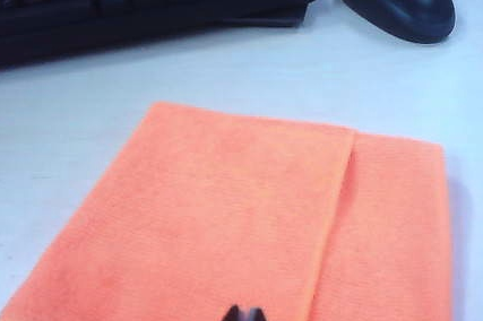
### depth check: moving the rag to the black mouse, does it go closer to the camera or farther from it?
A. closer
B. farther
B

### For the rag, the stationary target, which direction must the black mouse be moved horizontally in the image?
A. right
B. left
B

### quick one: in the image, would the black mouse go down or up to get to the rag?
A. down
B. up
A

